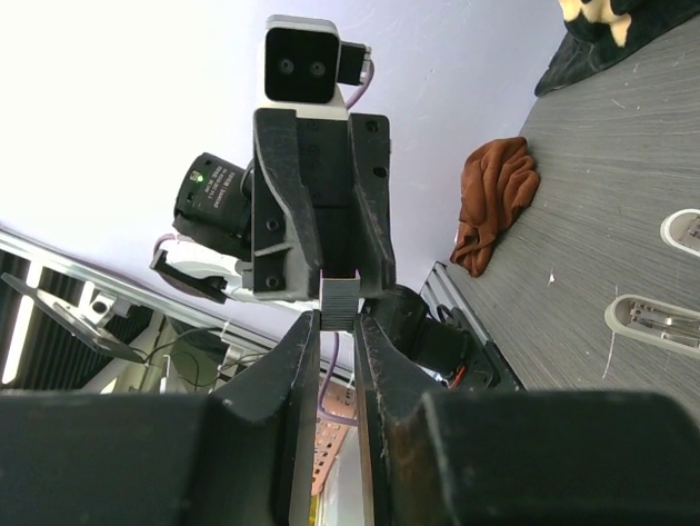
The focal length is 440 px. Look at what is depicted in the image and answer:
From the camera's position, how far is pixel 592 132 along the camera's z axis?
1.596 ft

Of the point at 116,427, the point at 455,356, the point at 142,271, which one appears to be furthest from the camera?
the point at 142,271

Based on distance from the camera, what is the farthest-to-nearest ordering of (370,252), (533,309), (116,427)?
(533,309) > (370,252) > (116,427)

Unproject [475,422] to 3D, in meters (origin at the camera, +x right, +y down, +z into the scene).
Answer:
(0.009, 0.012, 0.033)

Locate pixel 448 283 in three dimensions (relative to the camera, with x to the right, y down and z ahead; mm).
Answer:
(164, 33, 729)

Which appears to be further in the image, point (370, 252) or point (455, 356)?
point (455, 356)

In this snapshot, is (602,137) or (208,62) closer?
(602,137)

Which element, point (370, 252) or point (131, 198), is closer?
point (370, 252)

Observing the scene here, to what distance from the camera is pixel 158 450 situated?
0.103 feet

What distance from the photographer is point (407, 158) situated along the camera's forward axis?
30.78 inches

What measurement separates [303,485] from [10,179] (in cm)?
90.3

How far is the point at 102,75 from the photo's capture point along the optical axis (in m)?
0.696

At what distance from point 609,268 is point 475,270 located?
0.258 m

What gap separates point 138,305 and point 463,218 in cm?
61.5

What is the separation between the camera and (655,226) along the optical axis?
340 millimetres

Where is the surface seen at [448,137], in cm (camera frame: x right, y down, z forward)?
(17.3, -22.0, 77.0)

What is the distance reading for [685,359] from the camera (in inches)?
10.70

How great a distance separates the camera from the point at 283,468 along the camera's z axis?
60mm

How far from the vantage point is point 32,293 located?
753mm

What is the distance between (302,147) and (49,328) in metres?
3.356

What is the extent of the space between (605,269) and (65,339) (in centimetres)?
343.9

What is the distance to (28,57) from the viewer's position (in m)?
0.686

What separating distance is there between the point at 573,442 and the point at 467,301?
0.620 metres
